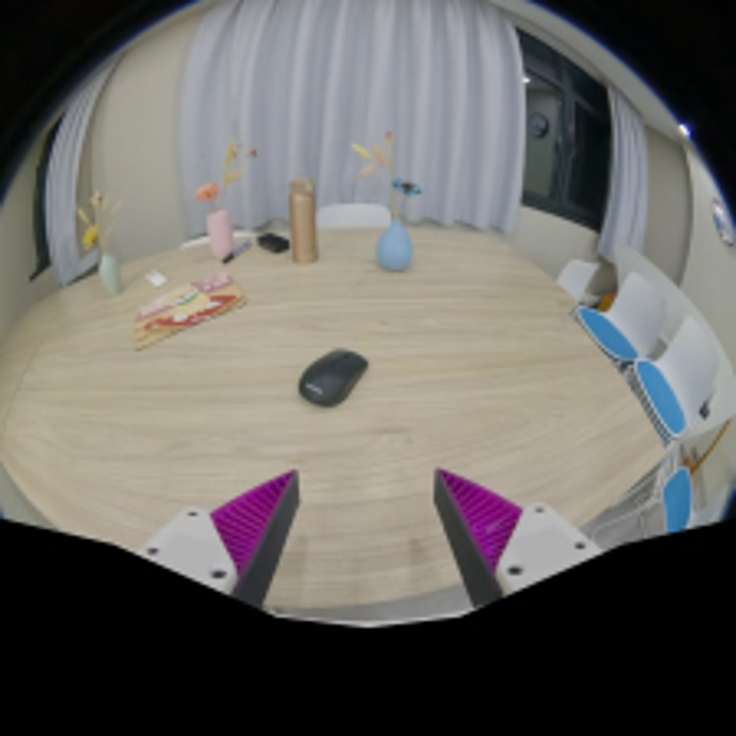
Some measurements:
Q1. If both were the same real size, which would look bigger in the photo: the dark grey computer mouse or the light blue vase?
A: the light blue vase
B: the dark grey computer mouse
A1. B

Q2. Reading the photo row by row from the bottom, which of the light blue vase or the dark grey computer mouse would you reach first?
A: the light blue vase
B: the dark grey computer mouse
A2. B

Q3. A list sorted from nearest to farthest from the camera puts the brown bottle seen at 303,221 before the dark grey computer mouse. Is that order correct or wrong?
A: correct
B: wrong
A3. B

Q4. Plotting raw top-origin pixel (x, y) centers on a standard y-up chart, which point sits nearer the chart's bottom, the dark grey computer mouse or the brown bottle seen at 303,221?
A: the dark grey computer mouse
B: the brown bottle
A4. B

